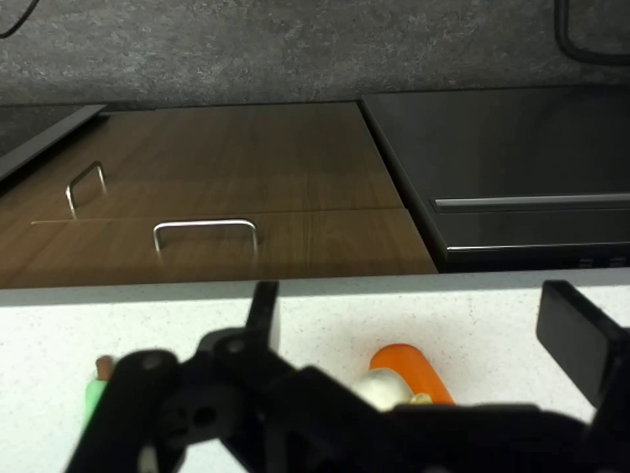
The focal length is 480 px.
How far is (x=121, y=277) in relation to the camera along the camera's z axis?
45.6 centimetres

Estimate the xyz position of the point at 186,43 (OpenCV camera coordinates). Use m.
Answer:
(-0.290, -0.437, 1.088)

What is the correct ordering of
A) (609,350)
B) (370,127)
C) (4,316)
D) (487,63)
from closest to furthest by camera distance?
(609,350) < (4,316) < (370,127) < (487,63)

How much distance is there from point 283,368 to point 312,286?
308 millimetres

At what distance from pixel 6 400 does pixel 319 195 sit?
39.7 cm

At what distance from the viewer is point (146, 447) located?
0.085 m

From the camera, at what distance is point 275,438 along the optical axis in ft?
0.318

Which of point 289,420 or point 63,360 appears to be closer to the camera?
point 289,420

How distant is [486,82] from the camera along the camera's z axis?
1.142 meters

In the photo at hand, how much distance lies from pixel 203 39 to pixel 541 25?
29.99 inches

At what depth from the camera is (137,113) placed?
1.050 m

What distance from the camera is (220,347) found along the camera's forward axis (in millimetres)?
114

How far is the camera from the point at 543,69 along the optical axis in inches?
44.57

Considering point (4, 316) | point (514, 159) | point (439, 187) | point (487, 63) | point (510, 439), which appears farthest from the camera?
point (487, 63)

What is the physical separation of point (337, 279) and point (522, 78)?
95.2 cm

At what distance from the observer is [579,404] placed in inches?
18.18

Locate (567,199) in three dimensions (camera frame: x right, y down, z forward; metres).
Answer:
(0.282, -0.041, 0.539)

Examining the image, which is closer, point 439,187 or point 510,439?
point 510,439

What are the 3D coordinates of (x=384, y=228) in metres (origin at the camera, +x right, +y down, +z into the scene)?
(0.076, -0.009, 0.527)

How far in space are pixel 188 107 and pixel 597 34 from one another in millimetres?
967

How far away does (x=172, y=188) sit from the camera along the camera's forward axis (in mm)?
661

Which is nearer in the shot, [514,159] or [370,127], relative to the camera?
[514,159]

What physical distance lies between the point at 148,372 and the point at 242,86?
1.108 metres
